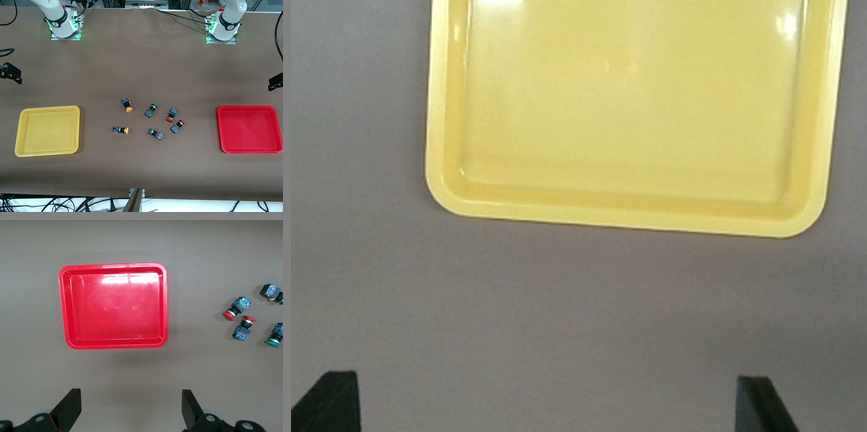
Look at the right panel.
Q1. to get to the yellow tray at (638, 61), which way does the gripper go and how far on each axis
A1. Go 0.050 meters right, 0.095 meters up and 0.398 meters forward.

